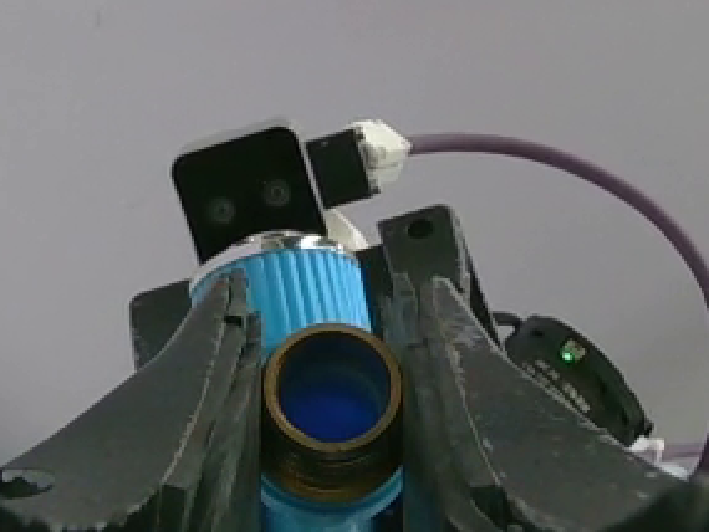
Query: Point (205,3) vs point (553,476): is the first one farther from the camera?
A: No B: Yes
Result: B: Yes
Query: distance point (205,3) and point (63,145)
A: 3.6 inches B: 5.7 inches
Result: B: 5.7 inches
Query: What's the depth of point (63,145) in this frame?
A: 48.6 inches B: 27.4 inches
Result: B: 27.4 inches
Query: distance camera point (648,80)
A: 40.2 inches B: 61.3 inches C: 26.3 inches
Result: C: 26.3 inches
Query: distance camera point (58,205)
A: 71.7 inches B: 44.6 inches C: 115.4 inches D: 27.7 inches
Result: D: 27.7 inches
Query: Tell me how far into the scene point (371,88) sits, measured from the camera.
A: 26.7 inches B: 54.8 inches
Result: A: 26.7 inches
